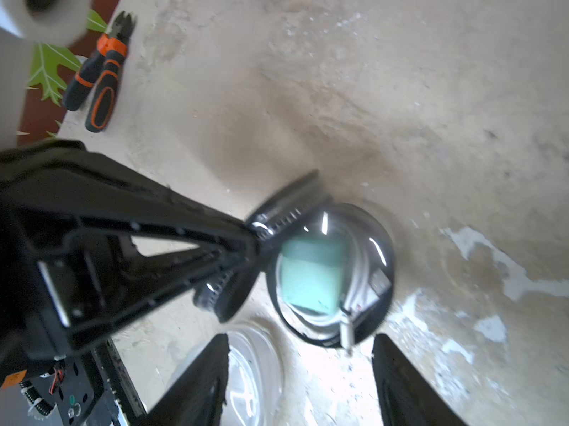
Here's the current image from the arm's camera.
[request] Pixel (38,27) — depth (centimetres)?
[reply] about 7.6 centimetres
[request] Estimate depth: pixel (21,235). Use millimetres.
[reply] about 77 millimetres
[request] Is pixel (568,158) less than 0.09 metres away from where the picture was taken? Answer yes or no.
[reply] no
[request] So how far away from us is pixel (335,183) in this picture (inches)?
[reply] about 7.4 inches
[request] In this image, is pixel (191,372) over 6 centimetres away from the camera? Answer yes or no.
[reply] yes
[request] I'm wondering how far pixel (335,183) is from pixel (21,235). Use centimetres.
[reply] about 16.5 centimetres
